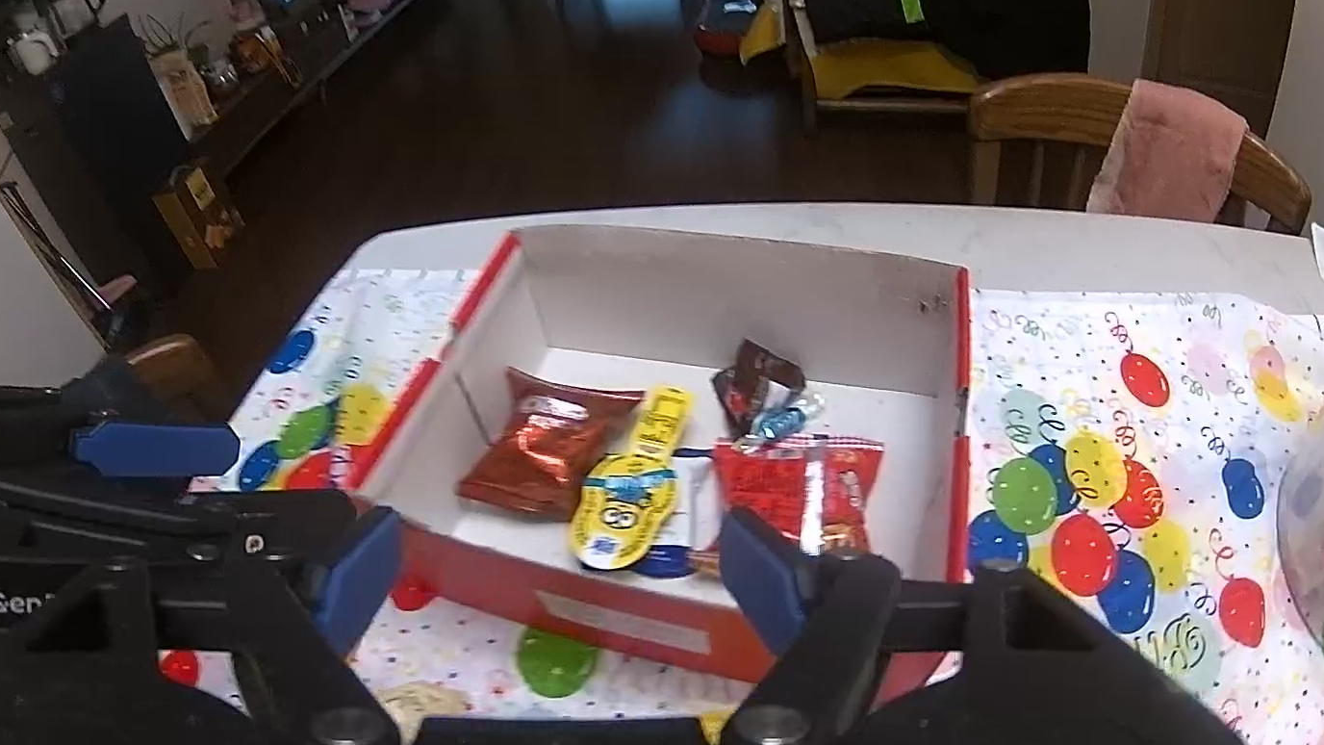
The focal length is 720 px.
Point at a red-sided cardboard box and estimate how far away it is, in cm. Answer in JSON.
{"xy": [637, 623], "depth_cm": 30.2}
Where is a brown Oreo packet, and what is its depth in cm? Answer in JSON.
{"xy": [546, 454], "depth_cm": 40.6}
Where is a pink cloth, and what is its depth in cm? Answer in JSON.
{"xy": [1157, 151], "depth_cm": 57.0}
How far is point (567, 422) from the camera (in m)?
0.41
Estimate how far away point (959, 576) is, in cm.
23.5
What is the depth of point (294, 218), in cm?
231.9
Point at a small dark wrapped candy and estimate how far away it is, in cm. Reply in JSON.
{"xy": [757, 377], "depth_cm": 41.5}
